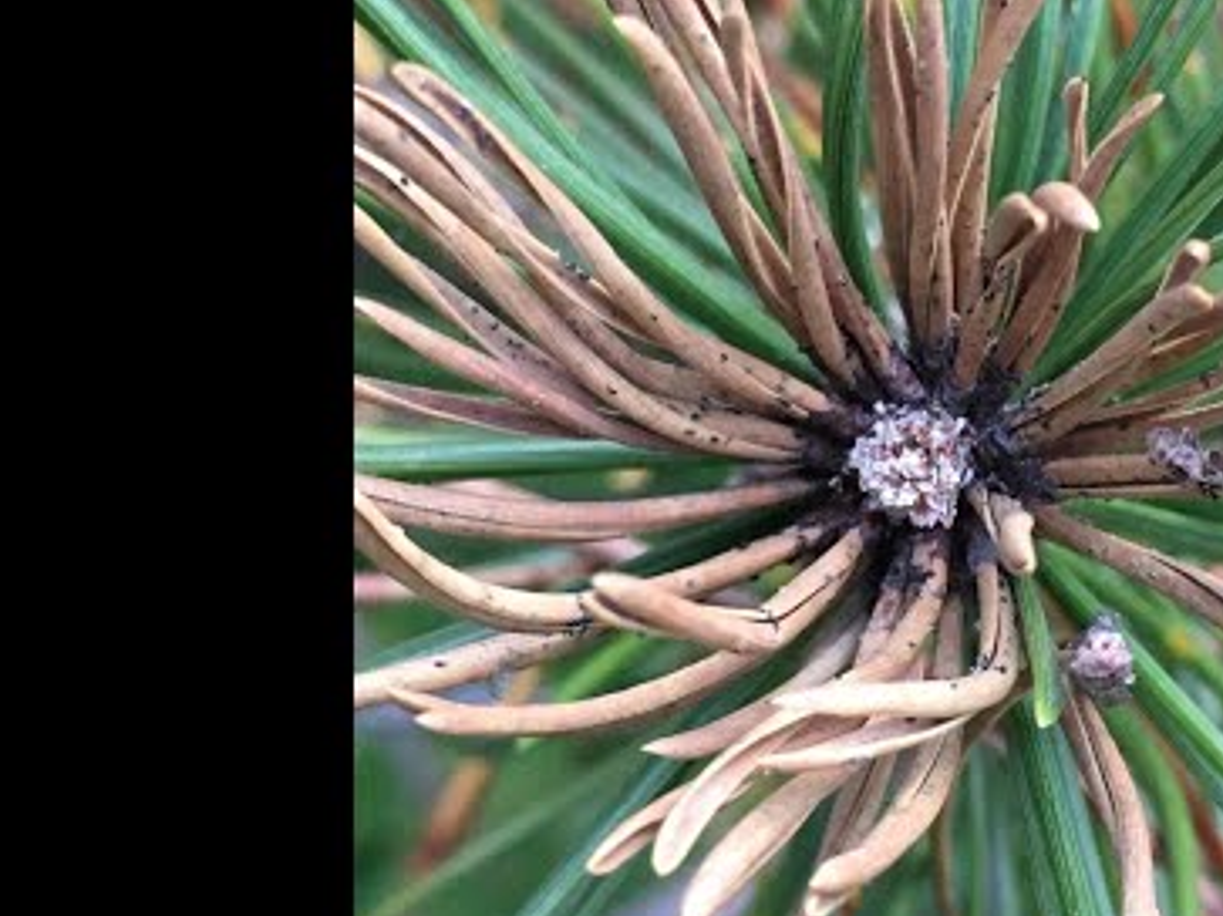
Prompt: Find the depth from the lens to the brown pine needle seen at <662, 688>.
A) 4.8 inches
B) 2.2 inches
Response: A) 4.8 inches

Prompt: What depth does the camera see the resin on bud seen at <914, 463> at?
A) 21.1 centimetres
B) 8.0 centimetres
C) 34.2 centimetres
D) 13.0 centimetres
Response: D) 13.0 centimetres

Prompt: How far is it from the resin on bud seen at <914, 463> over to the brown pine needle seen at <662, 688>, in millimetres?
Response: 18 millimetres

